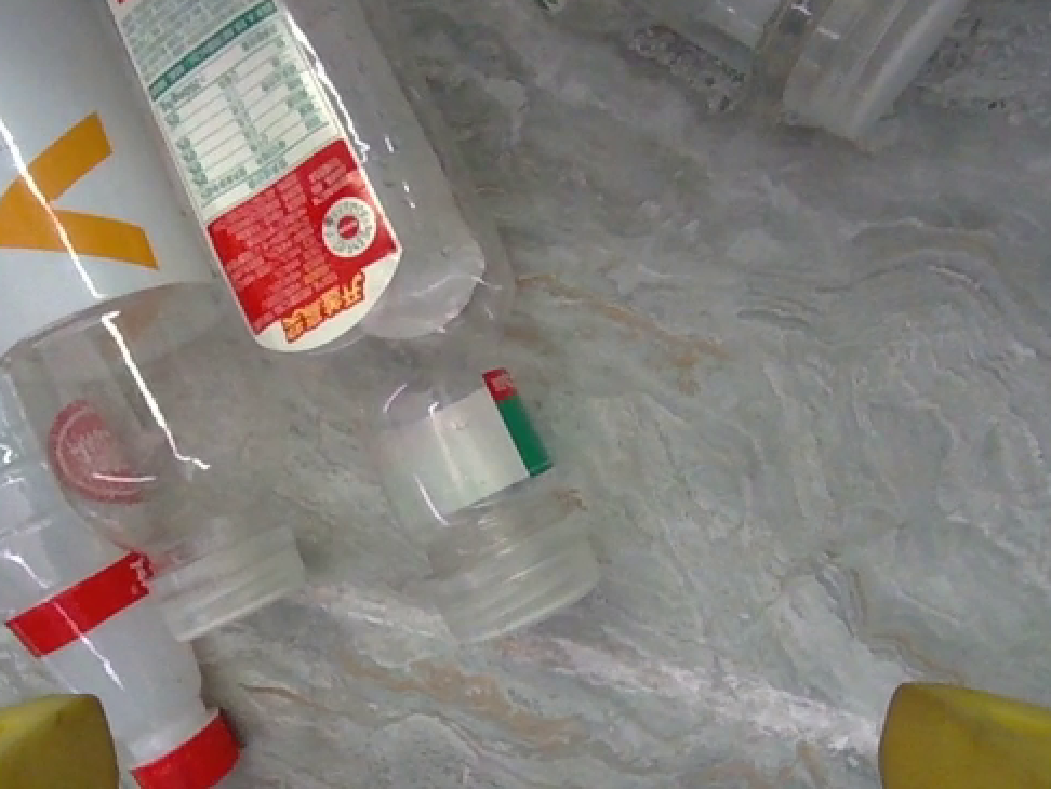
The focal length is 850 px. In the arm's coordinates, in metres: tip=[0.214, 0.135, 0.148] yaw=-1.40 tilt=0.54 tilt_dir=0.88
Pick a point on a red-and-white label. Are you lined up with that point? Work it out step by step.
Red-and-white label: pixel (104, 595)
Where the gripper would land: (688, 527)
Offset right in the image ≈ -0.164 m
Offset up in the image ≈ -0.021 m
Image right, in the arm's axes = (cos(yaw), sin(yaw)) = (cos(-1.40), sin(-1.40)) = (0.170, -0.985)
Image up, in the arm's axes = (-sin(yaw), cos(yaw)) = (0.985, 0.170)
Move = offset right × image right + offset up × image up = -0.164 × (0.170, -0.985) + (-0.021) × (0.985, 0.170) = (-0.049, 0.158) m
New position = tip + move = (0.214, 0.135) + (-0.049, 0.158) = (0.165, 0.293) m
Distance to move = √((-0.049)² + 0.158²) = 0.165 m
Lined up (within 0.02 m)? 0.165 ≥ 0.02, so no
